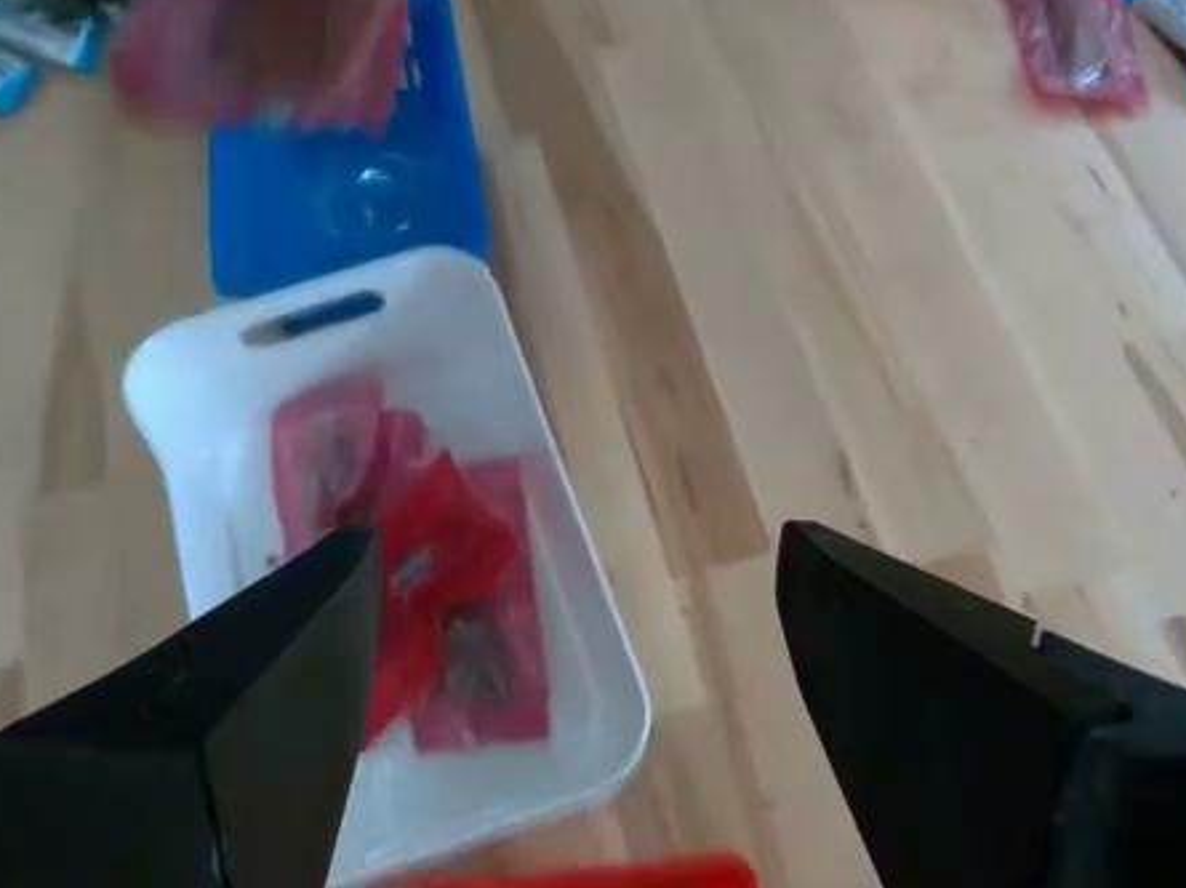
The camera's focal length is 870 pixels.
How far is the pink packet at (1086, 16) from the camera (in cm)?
44.3
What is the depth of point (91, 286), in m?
0.42
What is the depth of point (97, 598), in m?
0.36
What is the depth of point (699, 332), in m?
0.39
